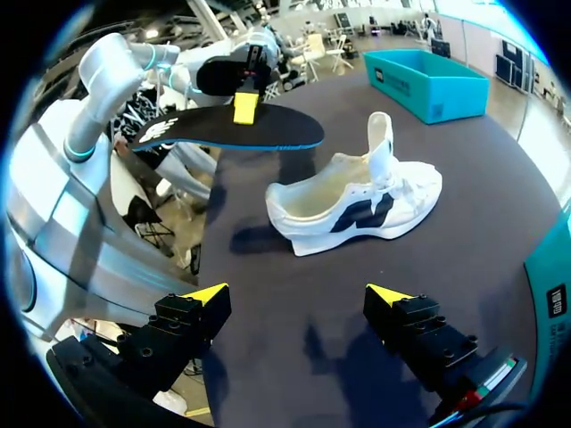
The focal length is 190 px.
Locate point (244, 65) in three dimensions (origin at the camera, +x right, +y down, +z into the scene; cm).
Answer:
(-7.4, -21.2, 18.6)

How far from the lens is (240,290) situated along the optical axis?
1.047 ft

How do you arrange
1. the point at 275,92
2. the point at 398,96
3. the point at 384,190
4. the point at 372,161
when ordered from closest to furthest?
the point at 372,161 < the point at 384,190 < the point at 398,96 < the point at 275,92

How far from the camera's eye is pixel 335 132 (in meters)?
0.460

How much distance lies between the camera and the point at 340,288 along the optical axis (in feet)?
0.865

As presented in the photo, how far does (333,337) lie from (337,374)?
61mm

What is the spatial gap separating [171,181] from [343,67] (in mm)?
3764

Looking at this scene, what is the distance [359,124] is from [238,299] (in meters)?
0.510

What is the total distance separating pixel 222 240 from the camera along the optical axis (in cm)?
39.9

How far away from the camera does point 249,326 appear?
276 mm

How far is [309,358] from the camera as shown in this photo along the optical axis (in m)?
0.220

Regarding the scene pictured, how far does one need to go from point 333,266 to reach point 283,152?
1.104 feet

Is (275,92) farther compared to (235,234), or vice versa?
(275,92)

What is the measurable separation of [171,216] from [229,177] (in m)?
2.093

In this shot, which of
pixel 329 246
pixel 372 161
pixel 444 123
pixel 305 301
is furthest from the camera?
pixel 444 123

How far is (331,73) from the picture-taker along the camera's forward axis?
276.7cm

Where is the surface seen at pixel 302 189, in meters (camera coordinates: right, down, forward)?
(0.006, -0.045, 0.279)

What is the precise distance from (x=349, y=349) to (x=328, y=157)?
385mm

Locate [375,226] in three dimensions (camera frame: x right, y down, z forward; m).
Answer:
(0.113, 0.010, 0.260)

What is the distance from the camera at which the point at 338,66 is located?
2.888 meters

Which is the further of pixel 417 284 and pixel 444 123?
pixel 444 123

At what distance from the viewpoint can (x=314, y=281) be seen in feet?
0.931

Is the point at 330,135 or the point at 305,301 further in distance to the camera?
the point at 330,135
